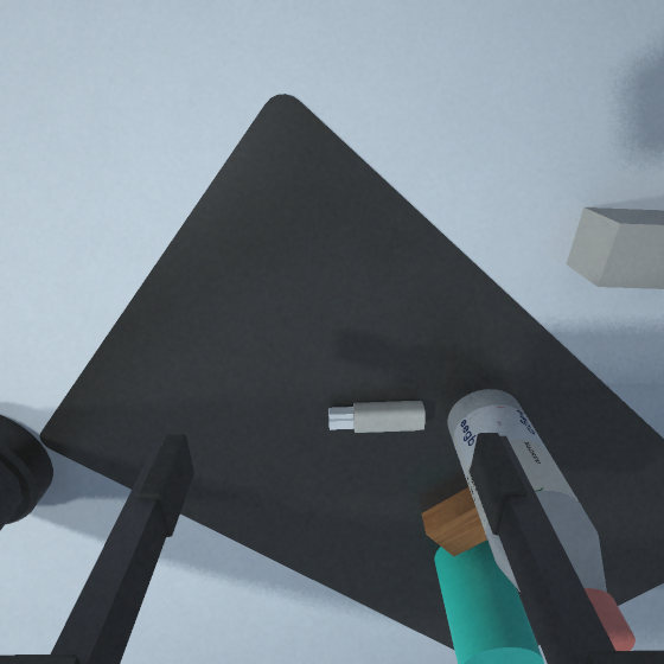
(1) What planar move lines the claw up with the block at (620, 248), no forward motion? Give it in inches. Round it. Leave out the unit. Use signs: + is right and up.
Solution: (5, 2)
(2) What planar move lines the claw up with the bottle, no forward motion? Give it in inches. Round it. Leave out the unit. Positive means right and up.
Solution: (4, -2)
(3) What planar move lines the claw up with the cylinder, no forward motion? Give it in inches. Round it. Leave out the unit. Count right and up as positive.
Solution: (4, -7)
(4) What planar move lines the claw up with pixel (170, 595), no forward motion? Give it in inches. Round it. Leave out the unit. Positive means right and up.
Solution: (-5, -10)
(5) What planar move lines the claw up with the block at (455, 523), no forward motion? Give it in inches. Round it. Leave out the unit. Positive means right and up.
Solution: (3, -6)
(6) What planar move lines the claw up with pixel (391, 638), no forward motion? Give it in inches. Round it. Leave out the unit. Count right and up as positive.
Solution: (2, -13)
